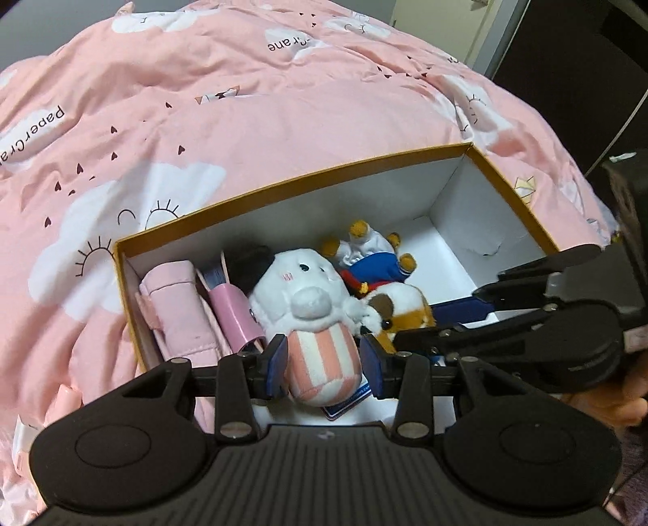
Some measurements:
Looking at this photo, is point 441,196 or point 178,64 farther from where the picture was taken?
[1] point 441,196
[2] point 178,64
2
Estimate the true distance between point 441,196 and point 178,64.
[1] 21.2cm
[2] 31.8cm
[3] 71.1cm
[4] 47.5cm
4
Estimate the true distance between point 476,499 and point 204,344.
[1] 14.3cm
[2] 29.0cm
1
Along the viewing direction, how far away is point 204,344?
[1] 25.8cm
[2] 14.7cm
2
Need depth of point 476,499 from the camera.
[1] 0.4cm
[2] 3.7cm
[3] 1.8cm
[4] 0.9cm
2
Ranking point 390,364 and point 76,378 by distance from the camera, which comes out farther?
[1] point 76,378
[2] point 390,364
1
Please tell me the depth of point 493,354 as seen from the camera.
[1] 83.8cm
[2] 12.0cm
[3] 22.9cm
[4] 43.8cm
2
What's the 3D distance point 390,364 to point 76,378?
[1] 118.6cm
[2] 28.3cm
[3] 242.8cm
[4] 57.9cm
2
